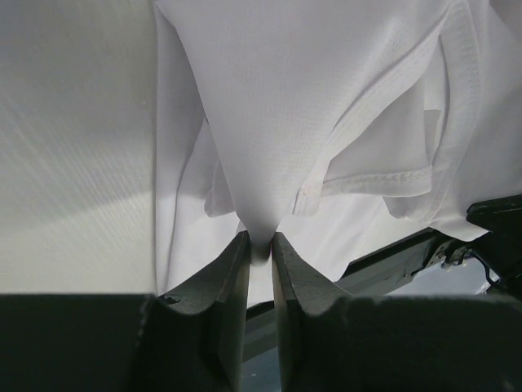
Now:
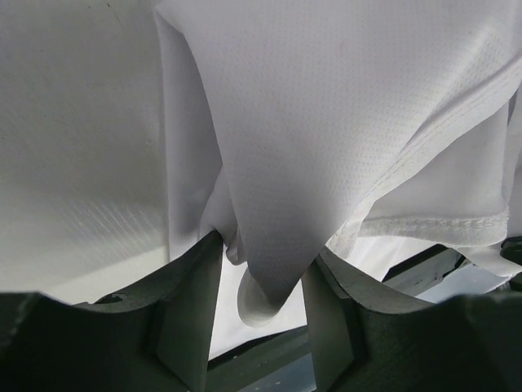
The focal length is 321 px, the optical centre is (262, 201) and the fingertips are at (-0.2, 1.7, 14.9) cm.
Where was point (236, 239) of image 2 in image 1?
[207, 194]
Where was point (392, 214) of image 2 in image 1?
[344, 175]
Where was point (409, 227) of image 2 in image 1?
[357, 184]
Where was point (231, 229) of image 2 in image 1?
[206, 188]
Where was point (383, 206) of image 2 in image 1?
[337, 168]
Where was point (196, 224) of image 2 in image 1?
[177, 183]
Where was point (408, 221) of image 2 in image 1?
[355, 179]
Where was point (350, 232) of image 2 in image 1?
[314, 189]
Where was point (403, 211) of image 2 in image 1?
[351, 171]
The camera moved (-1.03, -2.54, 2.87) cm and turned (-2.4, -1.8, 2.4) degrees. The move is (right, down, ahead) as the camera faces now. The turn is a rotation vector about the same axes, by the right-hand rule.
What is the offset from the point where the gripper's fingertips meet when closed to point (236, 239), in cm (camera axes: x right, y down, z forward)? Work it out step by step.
Same point in image 1: (207, 194)
Lens distortion: small
With the camera's turn undone = (207, 194) rotated by (2.4, 1.8, -2.4) degrees = (217, 183)
Parallax in y = 183 - 239 = -56 px
Pixels from centre = 183 - 201 = -18 px
Depth = (focal length × move down - pixels from centre × move ahead) / parallax = (321 × (-2.54) - (-18) × 2.87) / (-56) = (-815.34 - (-51.66)) / (-56) = -763.68 / (-56) = 13.6 cm
Right of the camera = (x - centre x) × depth / focal length = (236 - 262) × 13.6 / 321 = -1.1 cm
Down from the camera = (y - centre y) × depth / focal length = (239 - 201) × 13.6 / 321 = 1.6 cm
From the fingertips = (right, down, depth) - fingertips = (-1.1, 1.6, 13.6) - (-0.2, 1.7, 14.9) = (-0.9, -0.1, -1.3) cm
If I closed now, would that point be between the fingertips? maybe
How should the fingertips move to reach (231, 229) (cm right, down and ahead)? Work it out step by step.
Same point in image 1: (206, 188)
Lens distortion: small
With the camera's turn undone = (206, 188) rotated by (2.4, 1.8, -2.4) degrees = (215, 177)
Parallax in y = 177 - 229 = -52 px
Pixels from centre = 177 - 201 = -24 px
Depth = (focal length × move down - pixels from centre × move ahead) / parallax = (321 × (-2.54) - (-24) × 2.87) / (-52) = (-815.34 - (-68.88)) / (-52) = -746.46 / (-52) = 14.4 cm
Right of the camera = (x - centre x) × depth / focal length = (231 - 262) × 14.4 / 321 = -1.4 cm
Down from the camera = (y - centre y) × depth / focal length = (229 - 201) × 14.4 / 321 = 1.3 cm
From the fingertips = (right, down, depth) - fingertips = (-1.4, 1.3, 14.4) - (-0.2, 1.7, 14.9) = (-1.2, -0.4, -0.5) cm
If I closed now, would that point be between the fingertips? yes
